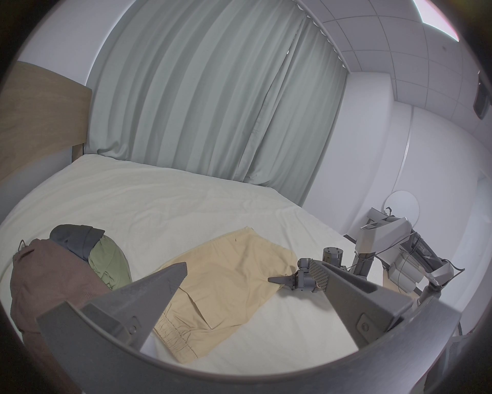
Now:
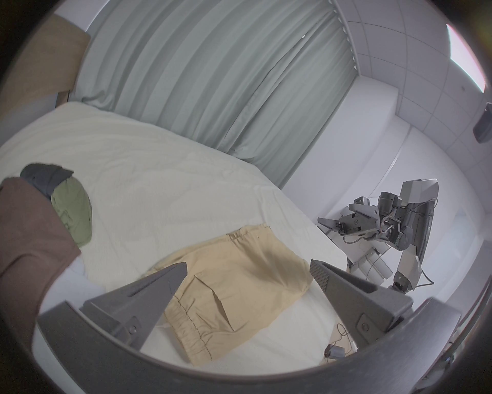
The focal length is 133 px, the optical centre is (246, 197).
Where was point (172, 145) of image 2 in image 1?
[191, 185]
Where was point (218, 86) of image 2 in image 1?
[222, 121]
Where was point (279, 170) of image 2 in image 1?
[296, 188]
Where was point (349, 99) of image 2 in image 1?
[347, 99]
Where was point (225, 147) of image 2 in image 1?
[240, 176]
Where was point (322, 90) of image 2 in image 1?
[319, 99]
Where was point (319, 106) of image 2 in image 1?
[321, 115]
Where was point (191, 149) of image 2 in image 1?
[208, 185]
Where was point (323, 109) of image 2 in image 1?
[325, 117]
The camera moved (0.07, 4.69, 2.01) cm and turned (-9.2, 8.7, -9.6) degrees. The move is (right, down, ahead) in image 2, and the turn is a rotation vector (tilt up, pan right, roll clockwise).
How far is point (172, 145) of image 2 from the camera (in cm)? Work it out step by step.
In image 1: (191, 185)
Lens distortion: too large to triangulate
Depth by eye: about 71.2 cm
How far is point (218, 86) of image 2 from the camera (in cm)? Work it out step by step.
In image 1: (222, 121)
Lens distortion: too large to triangulate
Depth by eye: about 87.2 cm
